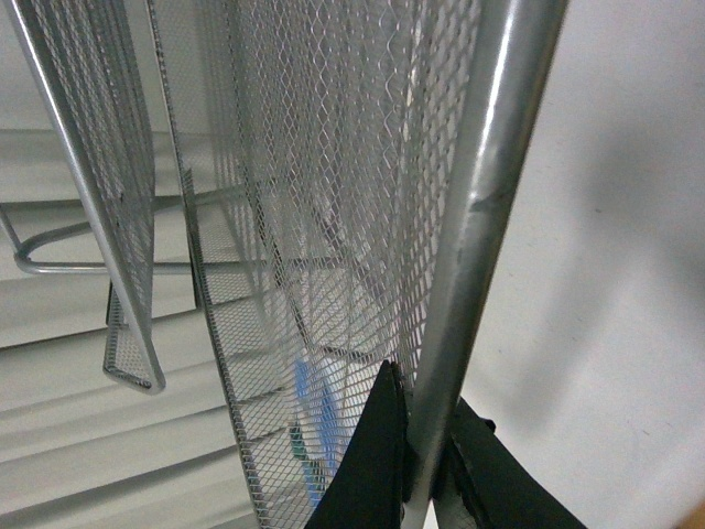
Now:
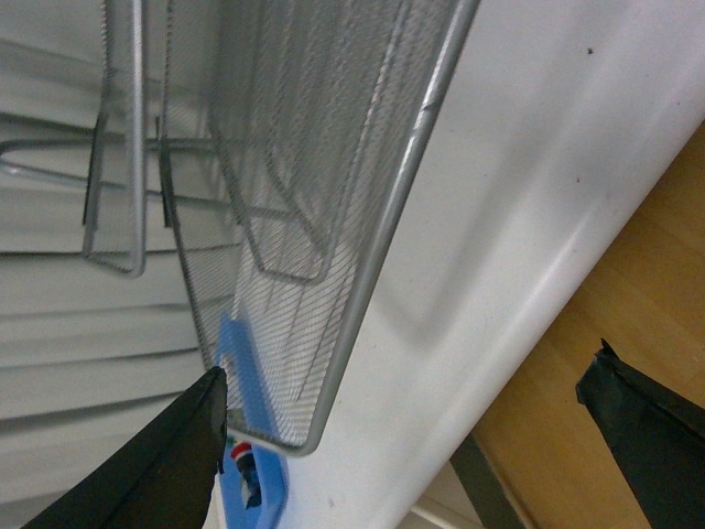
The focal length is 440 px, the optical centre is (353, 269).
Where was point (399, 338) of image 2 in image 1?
hidden
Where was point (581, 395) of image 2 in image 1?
on the gripper
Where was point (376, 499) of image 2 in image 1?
out of view
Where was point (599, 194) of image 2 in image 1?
out of view
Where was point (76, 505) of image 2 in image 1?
on the gripper
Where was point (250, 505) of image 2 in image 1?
out of view
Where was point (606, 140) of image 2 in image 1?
out of view
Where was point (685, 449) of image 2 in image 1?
on the gripper
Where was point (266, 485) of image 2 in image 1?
out of view
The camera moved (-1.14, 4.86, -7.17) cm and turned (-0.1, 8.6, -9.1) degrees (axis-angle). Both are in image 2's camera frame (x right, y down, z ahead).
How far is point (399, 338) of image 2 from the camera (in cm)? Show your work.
Match in image 1: hidden, so can't triangulate
Depth ≈ 29.6 cm
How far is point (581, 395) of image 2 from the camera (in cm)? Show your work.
Match in image 1: it moves with the camera, so can't triangulate
Depth ≈ 10.7 cm
